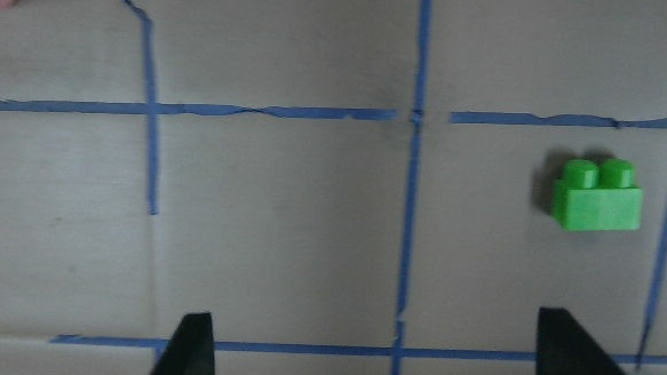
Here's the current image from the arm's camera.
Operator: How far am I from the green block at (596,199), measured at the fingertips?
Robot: 36.5 cm
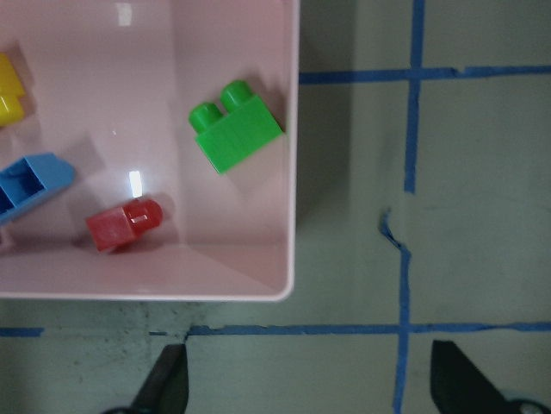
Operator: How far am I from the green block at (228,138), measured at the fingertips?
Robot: 20.8 cm
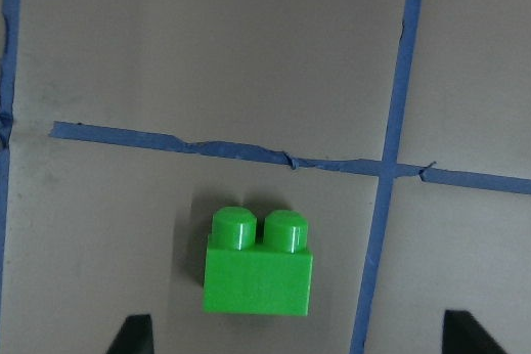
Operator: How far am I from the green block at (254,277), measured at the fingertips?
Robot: 12.0 cm
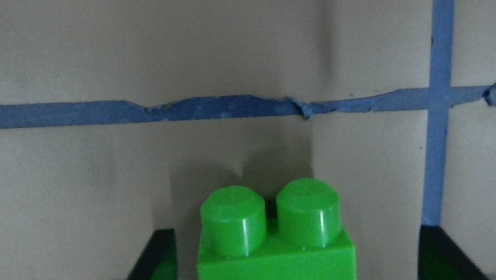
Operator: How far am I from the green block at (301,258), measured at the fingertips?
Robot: 0.7 cm
